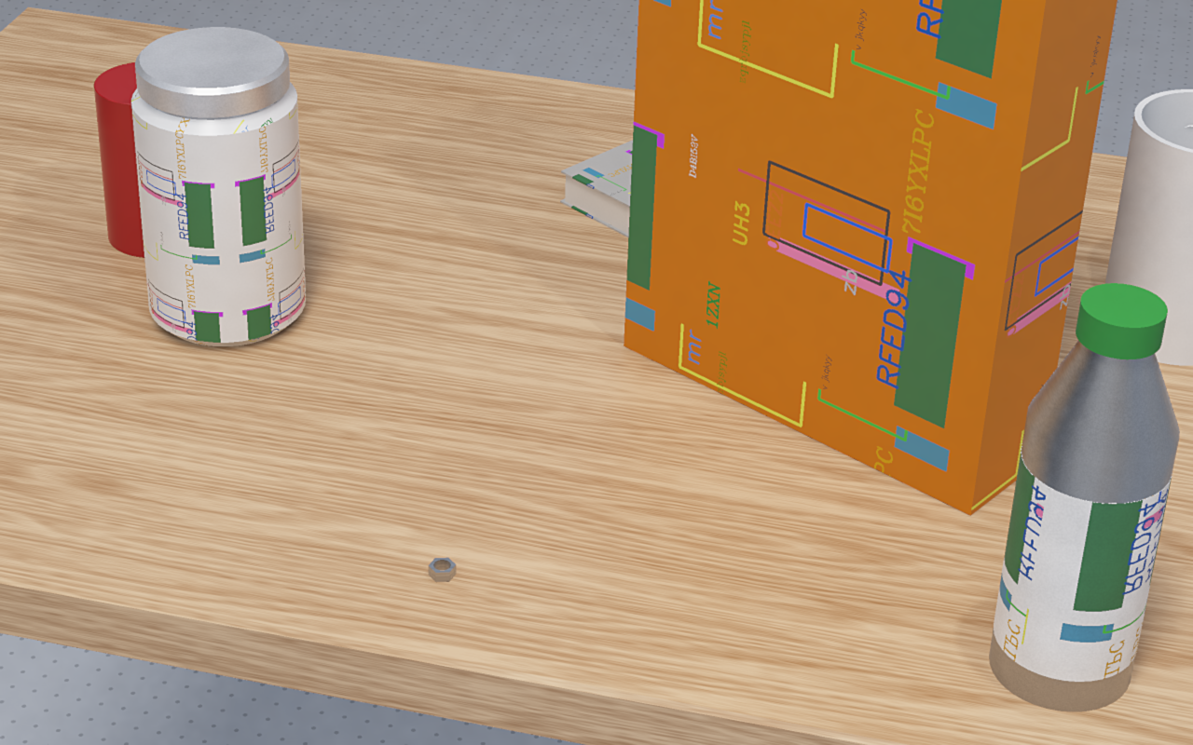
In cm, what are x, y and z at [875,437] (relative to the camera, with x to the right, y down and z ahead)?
(11.9, 2.8, 100.3)

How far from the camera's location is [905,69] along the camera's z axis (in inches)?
35.95

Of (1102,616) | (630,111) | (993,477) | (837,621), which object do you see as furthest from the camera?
(630,111)

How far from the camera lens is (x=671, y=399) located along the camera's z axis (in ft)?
3.453

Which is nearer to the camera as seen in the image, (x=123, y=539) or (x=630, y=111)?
(x=123, y=539)

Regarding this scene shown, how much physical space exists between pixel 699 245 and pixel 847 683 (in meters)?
0.227

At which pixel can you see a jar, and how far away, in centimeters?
(219, 185), 102.6 centimeters

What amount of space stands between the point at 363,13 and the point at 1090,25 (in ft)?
9.181

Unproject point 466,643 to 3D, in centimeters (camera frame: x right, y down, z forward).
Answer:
(-5.0, 10.5, 90.4)

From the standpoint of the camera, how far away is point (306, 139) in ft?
4.116

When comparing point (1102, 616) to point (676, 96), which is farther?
point (676, 96)

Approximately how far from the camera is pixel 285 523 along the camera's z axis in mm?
966

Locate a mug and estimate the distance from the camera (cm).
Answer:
(1159, 216), 105.7 cm

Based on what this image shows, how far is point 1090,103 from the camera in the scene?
920mm

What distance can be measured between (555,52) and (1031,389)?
101.75 inches

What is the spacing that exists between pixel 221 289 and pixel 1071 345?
0.396 metres

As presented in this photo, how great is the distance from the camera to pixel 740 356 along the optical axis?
3.407ft

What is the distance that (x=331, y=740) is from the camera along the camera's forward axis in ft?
7.267

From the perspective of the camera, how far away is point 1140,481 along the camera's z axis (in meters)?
0.826
